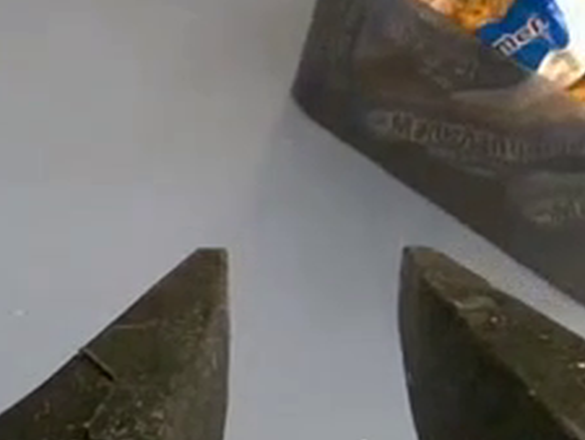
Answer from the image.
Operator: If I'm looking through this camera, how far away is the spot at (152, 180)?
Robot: 0.32m
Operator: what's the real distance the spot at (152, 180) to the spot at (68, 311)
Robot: 0.07m
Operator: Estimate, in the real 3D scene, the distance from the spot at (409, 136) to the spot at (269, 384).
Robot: 0.13m
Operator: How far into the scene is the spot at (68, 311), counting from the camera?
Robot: 0.27m
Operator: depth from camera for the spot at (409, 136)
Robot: 0.36m
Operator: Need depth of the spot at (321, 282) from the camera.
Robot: 0.32m
